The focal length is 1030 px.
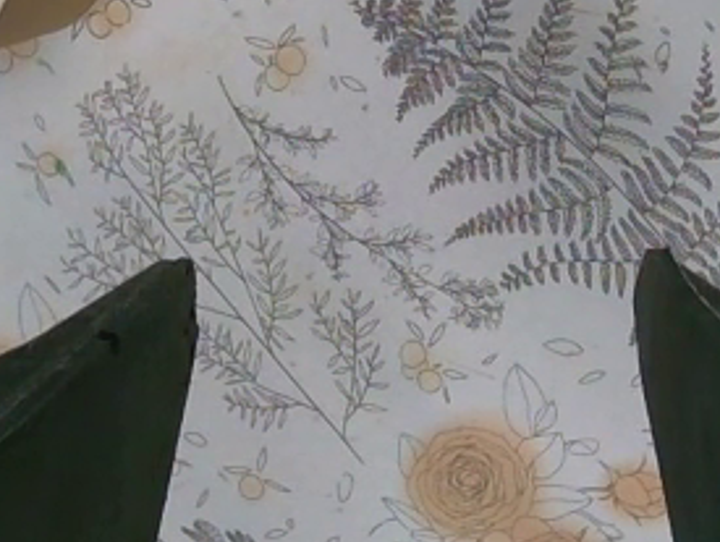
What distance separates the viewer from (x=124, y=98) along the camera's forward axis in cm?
34.7

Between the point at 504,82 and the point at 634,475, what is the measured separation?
136 mm

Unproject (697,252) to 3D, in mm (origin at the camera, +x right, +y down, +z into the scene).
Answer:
(107, -6, 320)

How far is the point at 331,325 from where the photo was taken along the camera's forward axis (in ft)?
1.154

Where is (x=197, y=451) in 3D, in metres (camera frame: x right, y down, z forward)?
(-0.056, 0.062, 0.374)

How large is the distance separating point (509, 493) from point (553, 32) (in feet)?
0.506

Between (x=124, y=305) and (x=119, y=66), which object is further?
(x=119, y=66)

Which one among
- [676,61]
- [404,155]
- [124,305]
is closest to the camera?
[124,305]

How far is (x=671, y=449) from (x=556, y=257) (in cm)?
20.2

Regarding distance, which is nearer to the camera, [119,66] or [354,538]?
[119,66]

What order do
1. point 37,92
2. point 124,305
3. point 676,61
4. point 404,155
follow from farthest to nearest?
point 37,92 > point 404,155 > point 676,61 > point 124,305

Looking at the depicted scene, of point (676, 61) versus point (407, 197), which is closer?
point (676, 61)

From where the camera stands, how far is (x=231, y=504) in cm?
37.7

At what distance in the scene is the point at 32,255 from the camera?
14.49 inches

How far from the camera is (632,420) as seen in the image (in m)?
0.338

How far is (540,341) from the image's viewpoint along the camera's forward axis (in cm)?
33.8

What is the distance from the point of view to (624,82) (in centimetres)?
31.1

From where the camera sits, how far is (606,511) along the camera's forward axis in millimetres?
348

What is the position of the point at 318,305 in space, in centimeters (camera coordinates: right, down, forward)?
(-1.4, 1.1, 35.1)

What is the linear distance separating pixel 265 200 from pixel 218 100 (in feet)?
0.120

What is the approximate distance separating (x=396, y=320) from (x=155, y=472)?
0.215m

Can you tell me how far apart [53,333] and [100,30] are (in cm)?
25.0

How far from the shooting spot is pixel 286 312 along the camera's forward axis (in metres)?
0.354
